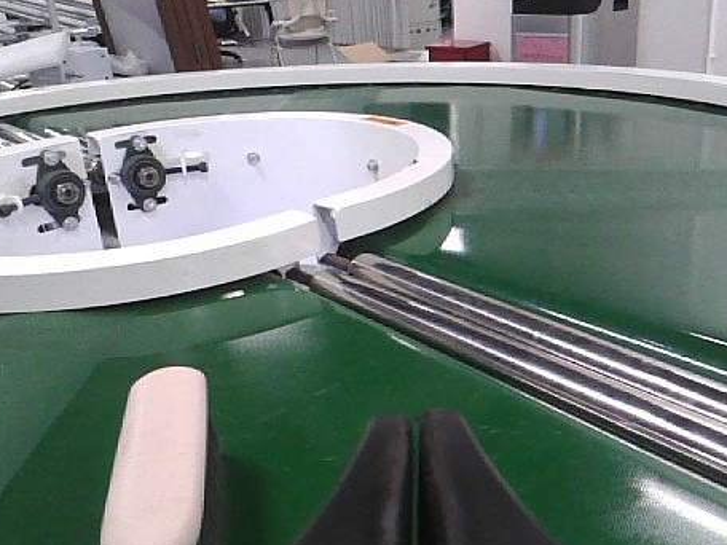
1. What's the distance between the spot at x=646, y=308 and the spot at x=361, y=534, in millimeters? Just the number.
515
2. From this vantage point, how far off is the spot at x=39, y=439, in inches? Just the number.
18.3
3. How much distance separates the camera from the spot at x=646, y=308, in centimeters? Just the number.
56.0
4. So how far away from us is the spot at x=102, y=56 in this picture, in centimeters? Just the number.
205.1
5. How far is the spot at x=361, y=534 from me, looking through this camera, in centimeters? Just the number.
8.8
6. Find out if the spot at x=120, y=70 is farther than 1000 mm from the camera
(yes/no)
yes
